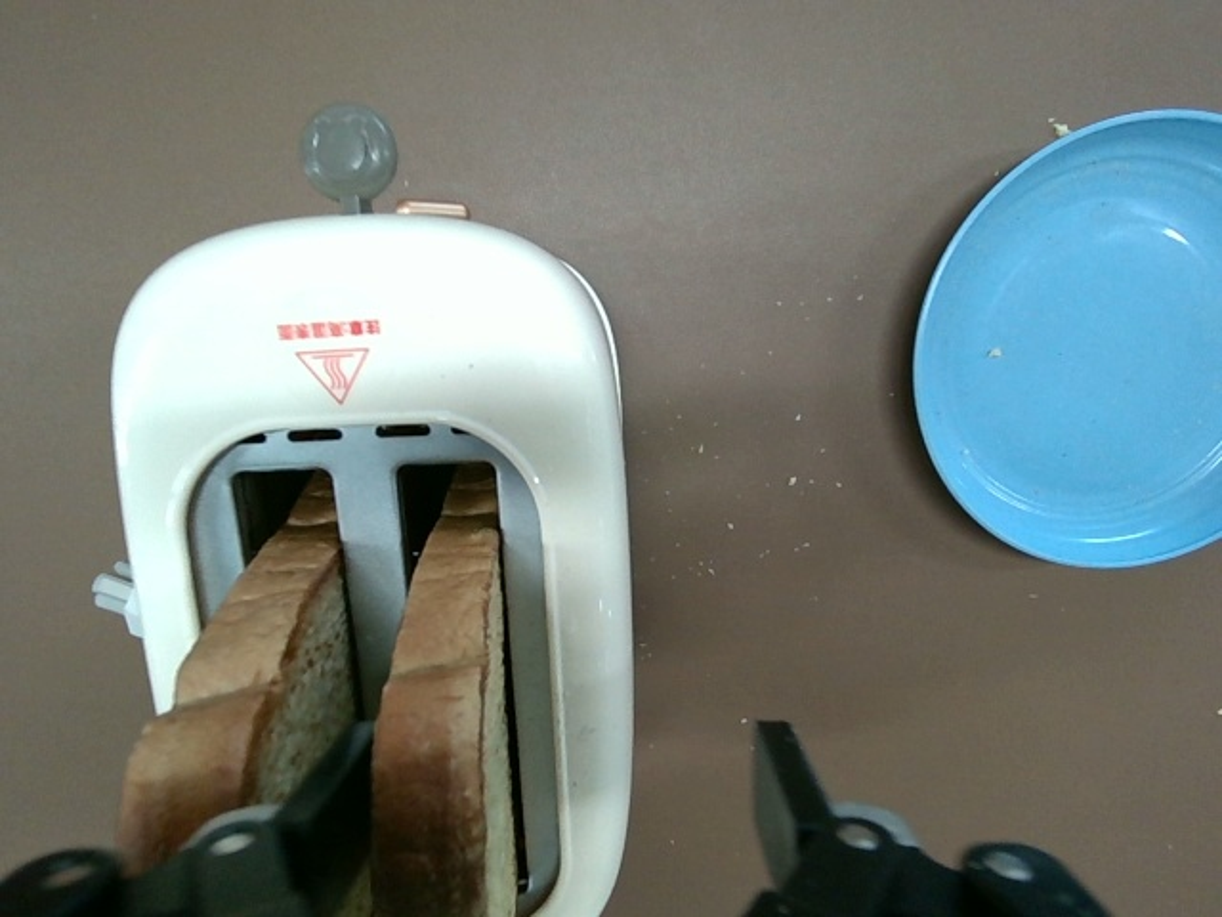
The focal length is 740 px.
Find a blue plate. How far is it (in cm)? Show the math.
Position in the image: (1066, 367)
Opposite edges: (1068, 136), (1068, 562)
Apparent size = 562 - 136 = 426 px
Actual size: about 18.8 cm
Depth = focal length * actual size / apparent size = 740 * 18.8 / 426 = 32.7 cm
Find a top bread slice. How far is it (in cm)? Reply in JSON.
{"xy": [264, 696], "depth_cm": 14.0}
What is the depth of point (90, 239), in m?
0.321
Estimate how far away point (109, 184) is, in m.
0.316
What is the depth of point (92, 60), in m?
0.306
